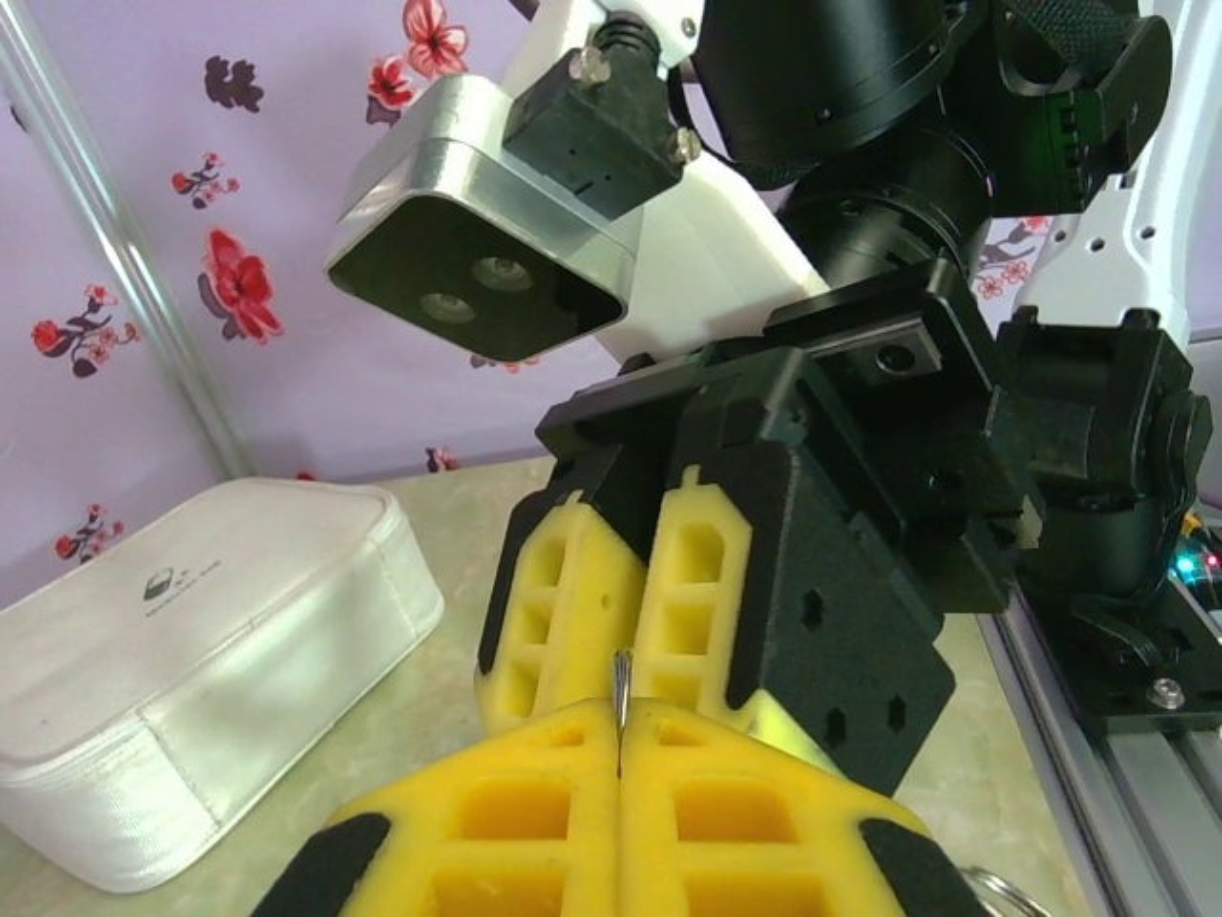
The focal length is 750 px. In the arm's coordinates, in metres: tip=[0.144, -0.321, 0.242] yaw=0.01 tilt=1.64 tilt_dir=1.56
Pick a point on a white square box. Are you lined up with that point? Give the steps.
White square box: at (182, 671)
Where the gripper would land if it went straight down: below the picture
Error right in the picture ≈ -0.269 m
Error up in the picture ≈ 0.225 m
Picture right, in the arm's axes = (cos(yaw), sin(yaw)) = (cos(0.01), sin(0.01)) = (1.000, 0.010)
Picture up, in the arm's axes = (-sin(yaw), cos(yaw)) = (-0.010, 1.000)
Move = error right · picture right + error up · picture up = -0.269 · (1.000, 0.010) + 0.225 · (-0.010, 1.000) = (-0.271, 0.222) m
Goal = tip + move = (0.144, -0.321) + (-0.271, 0.222) = (-0.127, -0.099) m
Length of the move = √((-0.271)² + 0.222²) = 0.350 m
Lined up (within 0.02 m)? 0.350 ≥ 0.02, so no
